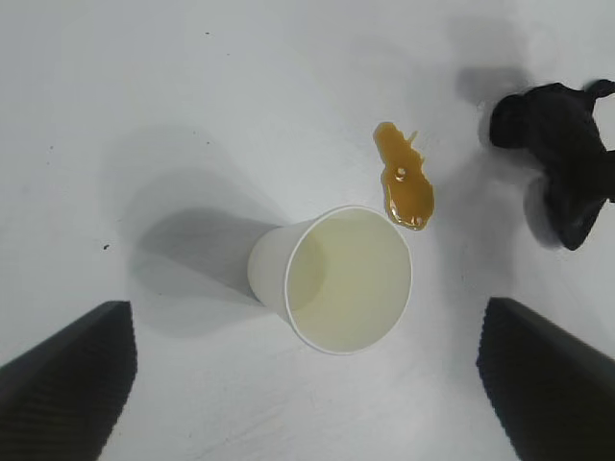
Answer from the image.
Distance between the surface at (122, 349) and the surface at (100, 421) please
Measure in cm.
Answer: 1.6
Depth reading at the surface at (580, 259) (cm)?
Answer: 43.8
From where this photo was taken, how far away is the surface at (583, 307) (cm)?
Answer: 43.8
Depth estimate for the surface at (99, 214), please. Measure in cm.
Answer: 26.4
i need the depth for the surface at (100, 421)
Measure in cm.
Answer: 10.5
